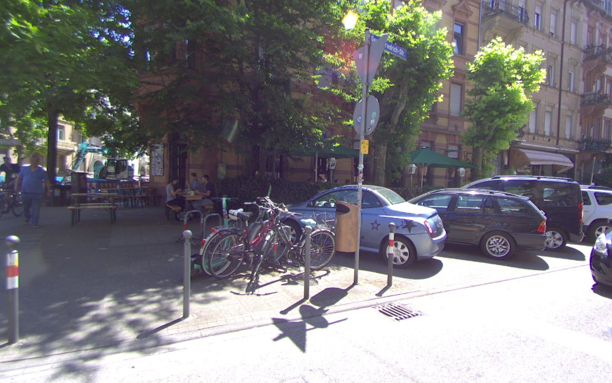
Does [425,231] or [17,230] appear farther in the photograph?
[17,230]

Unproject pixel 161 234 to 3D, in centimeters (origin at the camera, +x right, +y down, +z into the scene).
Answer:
(-332, 94, 756)

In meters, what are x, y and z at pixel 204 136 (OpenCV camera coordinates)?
(-2.91, -1.51, 9.43)

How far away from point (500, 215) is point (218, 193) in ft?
25.4

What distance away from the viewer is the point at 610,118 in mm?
31045

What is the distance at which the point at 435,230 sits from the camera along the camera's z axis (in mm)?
6051

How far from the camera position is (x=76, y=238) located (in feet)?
22.9

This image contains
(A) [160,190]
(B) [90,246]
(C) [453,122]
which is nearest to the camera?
(B) [90,246]

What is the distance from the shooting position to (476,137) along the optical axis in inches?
637

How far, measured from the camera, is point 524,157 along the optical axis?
22.6 metres

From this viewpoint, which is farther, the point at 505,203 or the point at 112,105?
the point at 112,105

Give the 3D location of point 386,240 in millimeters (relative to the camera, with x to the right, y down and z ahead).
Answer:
(1590, 932, 6570)

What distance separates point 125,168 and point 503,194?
31.2 metres

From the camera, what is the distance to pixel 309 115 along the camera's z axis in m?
9.04

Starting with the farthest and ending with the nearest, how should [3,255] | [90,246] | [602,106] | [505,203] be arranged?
[602,106]
[505,203]
[90,246]
[3,255]

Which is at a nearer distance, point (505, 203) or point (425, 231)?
point (425, 231)

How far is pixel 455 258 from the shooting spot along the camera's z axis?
6894 mm

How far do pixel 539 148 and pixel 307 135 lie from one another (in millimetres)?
22917

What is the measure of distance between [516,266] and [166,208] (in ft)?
37.3

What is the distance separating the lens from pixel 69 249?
19.7ft

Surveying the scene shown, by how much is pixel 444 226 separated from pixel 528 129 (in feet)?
76.4

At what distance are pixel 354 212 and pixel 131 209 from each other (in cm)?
1036

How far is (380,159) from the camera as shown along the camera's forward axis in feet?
46.4
